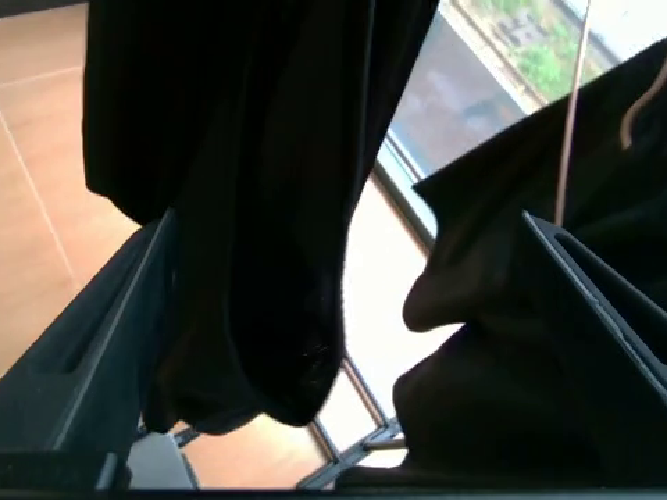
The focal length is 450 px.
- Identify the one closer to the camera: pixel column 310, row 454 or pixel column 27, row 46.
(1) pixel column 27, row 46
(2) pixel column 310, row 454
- (2)
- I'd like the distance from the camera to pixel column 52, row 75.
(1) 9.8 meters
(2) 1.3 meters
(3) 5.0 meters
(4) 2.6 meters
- (2)
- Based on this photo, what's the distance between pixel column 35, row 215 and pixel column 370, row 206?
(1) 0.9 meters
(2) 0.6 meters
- (1)
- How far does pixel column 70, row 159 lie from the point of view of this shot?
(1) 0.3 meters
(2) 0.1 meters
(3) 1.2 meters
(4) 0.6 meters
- (3)
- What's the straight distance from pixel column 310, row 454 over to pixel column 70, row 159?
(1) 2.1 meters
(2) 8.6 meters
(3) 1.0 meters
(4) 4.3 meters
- (3)
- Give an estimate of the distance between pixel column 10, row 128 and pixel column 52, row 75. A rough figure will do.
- 0.2 meters
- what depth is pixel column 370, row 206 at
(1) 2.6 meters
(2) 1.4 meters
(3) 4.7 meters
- (2)
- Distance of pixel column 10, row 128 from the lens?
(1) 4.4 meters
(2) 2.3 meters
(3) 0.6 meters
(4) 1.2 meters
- (4)
